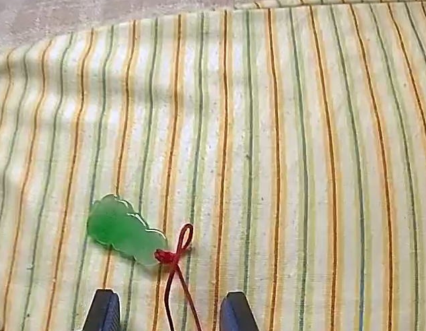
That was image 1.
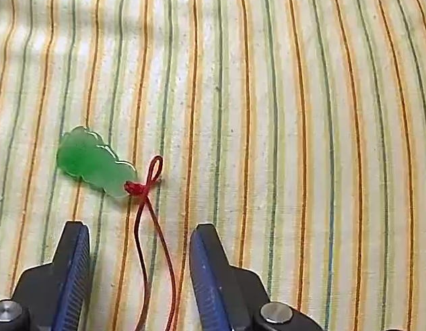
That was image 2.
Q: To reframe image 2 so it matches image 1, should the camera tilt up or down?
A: Up.
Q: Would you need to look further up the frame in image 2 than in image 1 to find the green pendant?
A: Yes.
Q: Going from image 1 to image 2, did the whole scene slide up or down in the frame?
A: Up.
